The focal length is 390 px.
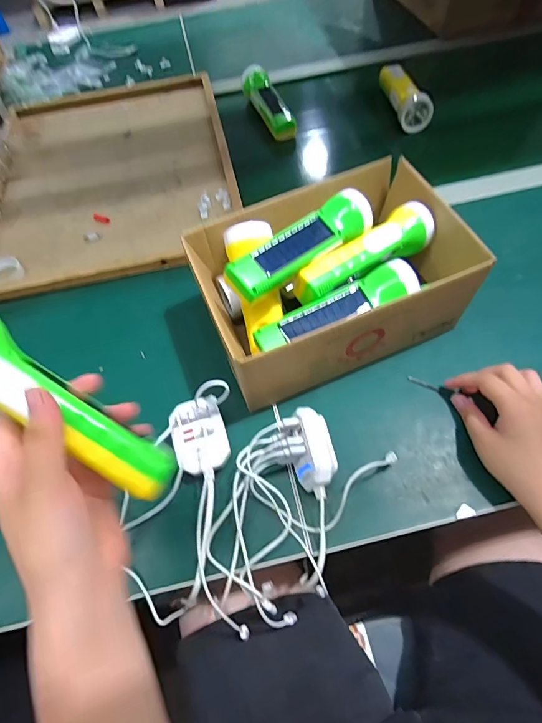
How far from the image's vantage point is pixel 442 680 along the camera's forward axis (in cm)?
41.6

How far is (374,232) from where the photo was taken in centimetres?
40.5

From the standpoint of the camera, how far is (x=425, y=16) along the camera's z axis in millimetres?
834

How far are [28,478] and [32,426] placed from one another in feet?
0.096

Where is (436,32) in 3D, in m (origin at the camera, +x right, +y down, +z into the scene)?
(0.349, -0.693, 0.819)

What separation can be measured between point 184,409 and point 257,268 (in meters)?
0.159

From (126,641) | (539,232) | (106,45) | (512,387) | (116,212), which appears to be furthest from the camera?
(106,45)

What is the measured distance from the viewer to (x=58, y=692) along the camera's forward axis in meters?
0.212

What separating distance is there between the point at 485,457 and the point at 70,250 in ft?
1.948

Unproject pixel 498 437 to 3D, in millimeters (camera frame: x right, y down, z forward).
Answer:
(209, 70, 356)

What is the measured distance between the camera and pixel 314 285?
0.378 m

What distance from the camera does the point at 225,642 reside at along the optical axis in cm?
40.5

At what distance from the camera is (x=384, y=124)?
0.700 metres

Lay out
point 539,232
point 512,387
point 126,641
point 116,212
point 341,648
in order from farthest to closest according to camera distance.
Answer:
point 116,212, point 539,232, point 341,648, point 512,387, point 126,641

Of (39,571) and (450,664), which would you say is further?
(450,664)

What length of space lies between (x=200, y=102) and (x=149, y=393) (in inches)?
23.48

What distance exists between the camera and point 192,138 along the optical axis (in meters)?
0.693

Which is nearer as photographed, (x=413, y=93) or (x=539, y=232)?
(x=539, y=232)

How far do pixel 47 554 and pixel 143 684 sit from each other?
114mm

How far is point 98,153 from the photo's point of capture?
0.704m

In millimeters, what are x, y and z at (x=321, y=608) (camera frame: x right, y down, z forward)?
(59, 291, 458)

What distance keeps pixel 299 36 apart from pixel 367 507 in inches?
38.32

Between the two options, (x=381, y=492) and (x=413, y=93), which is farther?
(x=413, y=93)
